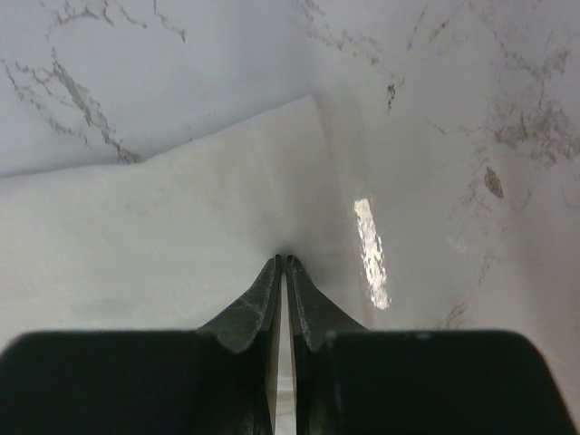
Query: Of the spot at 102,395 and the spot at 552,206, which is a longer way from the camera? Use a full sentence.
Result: Of the spot at 102,395 and the spot at 552,206, the one sitting further away is the spot at 552,206.
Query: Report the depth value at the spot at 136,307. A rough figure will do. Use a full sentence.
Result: As far as I can tell, the spot at 136,307 is 6 in from the camera.
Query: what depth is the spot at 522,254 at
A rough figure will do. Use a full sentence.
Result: The distance between the lens and the spot at 522,254 is 6 in.
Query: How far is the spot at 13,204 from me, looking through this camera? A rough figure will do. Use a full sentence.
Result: From the lens, the spot at 13,204 is about 6 in away.
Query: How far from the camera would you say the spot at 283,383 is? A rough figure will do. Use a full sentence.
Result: Seen from the camera, the spot at 283,383 lies at a depth of 7 in.
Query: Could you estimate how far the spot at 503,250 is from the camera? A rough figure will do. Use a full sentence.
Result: The spot at 503,250 appears at a camera distance of 6 in.
